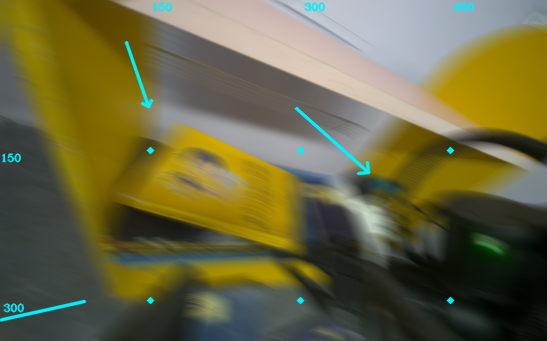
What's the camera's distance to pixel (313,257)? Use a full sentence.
The range from the camera to pixel (313,257) is 20.0 centimeters.
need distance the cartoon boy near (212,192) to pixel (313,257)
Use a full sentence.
From the cartoon boy near (212,192) to pixel (313,257) it is 15.0 centimeters.
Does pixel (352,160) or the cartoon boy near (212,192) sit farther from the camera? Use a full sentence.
Out of pixel (352,160) and the cartoon boy near (212,192), the one further from the camera is pixel (352,160).
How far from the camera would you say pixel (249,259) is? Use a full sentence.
The range from the camera to pixel (249,259) is 29.8 centimeters.
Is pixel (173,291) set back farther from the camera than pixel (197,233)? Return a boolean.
False
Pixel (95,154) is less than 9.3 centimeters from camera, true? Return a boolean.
False
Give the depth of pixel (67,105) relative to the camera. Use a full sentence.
Pixel (67,105) appears at a camera distance of 10.9 centimeters.
